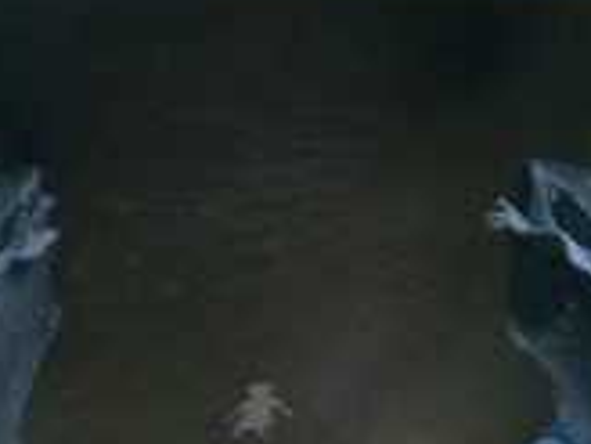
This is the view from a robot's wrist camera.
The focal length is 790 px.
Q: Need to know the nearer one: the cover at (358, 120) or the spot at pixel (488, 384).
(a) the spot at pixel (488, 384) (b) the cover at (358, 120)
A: (b) the cover at (358, 120)
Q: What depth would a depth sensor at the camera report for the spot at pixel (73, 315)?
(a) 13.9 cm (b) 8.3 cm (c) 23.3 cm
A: (a) 13.9 cm
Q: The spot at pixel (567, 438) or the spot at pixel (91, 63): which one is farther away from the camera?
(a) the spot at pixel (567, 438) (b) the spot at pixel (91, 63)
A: (a) the spot at pixel (567, 438)
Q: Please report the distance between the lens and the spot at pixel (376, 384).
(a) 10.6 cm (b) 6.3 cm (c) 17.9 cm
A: (c) 17.9 cm
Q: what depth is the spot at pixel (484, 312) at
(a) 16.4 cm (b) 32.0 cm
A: (a) 16.4 cm
